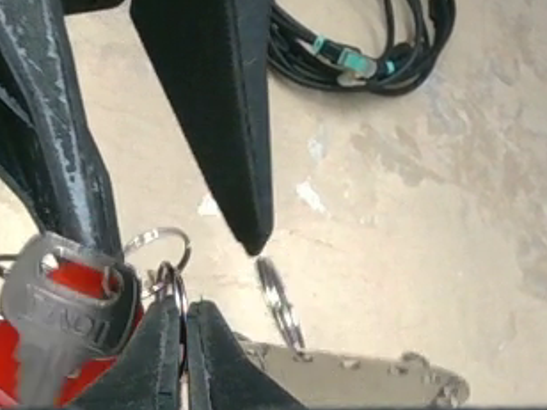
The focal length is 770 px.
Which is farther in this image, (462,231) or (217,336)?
(462,231)

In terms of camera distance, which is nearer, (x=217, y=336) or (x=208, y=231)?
(x=217, y=336)

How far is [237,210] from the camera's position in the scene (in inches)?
6.52

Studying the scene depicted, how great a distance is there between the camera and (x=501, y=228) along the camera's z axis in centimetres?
57.3

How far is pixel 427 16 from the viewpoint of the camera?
0.632 metres

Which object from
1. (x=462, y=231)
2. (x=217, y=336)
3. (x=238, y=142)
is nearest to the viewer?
(x=217, y=336)

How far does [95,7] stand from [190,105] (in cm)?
4.3

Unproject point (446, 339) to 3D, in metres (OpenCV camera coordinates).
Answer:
(0.110, 0.087, 0.521)

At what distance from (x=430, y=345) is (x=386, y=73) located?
0.616 feet

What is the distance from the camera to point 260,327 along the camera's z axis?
18.77 inches

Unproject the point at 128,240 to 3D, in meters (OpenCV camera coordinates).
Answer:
(-0.089, 0.021, 0.466)

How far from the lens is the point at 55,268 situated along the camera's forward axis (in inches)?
5.48

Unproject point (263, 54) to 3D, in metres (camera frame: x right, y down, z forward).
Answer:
(-0.002, -0.030, 0.154)

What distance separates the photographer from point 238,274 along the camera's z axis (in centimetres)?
48.5

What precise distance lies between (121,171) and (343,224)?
0.153 m

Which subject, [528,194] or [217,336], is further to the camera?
[528,194]

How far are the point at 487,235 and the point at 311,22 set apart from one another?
0.202 metres

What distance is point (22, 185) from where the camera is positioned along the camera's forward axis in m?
0.157

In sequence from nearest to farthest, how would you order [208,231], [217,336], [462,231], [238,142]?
[217,336]
[238,142]
[208,231]
[462,231]

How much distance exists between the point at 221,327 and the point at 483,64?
1.842 ft

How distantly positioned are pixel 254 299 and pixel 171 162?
0.335 feet

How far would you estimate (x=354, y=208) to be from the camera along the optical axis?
0.534 metres

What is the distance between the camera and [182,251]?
47.6 centimetres
